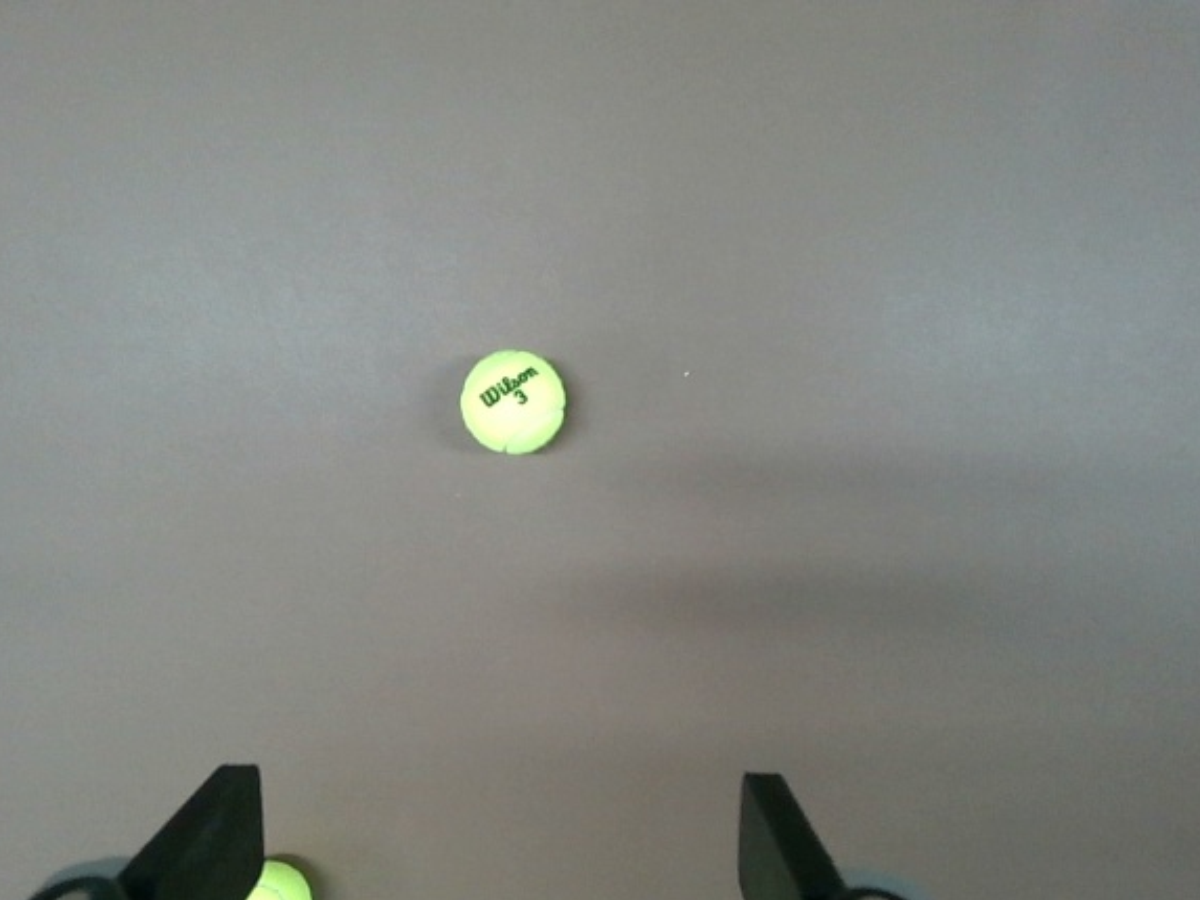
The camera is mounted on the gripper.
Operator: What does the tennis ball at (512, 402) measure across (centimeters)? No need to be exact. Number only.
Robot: 7
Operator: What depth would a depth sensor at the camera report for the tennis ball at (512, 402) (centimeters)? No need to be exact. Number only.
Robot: 52
